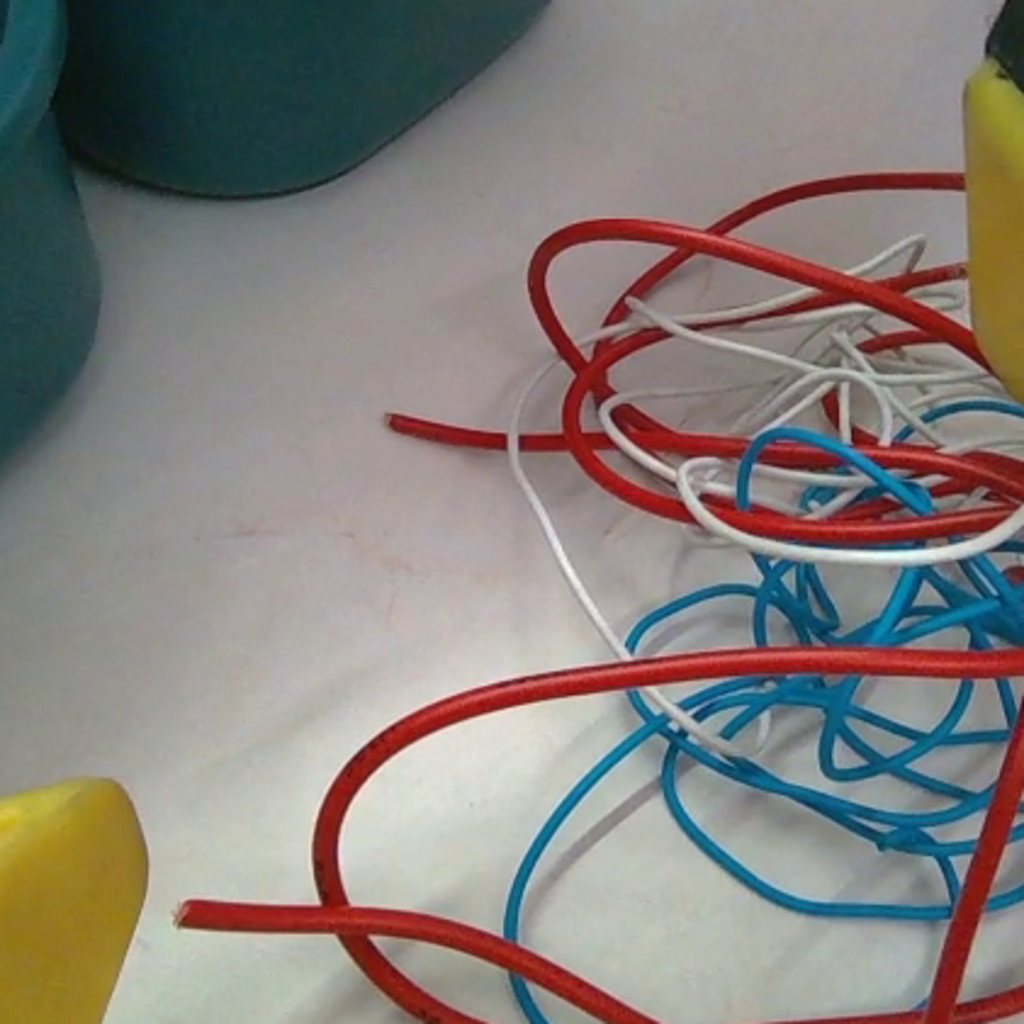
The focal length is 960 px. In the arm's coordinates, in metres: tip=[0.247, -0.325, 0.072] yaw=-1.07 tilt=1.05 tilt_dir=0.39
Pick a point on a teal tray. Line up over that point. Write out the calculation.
Teal tray: pixel (263, 35)
Going straight down, the gripper lands at: (547, 919)
Gap right in the picture ≈ -0.057 m
Gap up in the picture ≈ 0.125 m
Picture right, in the arm's axes = (cos(yaw), sin(yaw)) = (cos(-1.07), sin(-1.07)) = (0.480, -0.877)
Picture up, in the arm's axes = (-sin(yaw), cos(yaw)) = (0.877, 0.480)
Move = gap right * picture right + gap up * picture up = -0.057 * (0.480, -0.877) + 0.125 * (0.877, 0.480) = (0.082, 0.110) m
Goal = tip + move = (0.247, -0.325) + (0.082, 0.110) = (0.329, -0.215) m
Distance to move = sqrt(0.082^2 + 0.110^2) = 0.137 m
Lined up to begin with (within 0.02 m)? 0.137 >= 0.02, so no
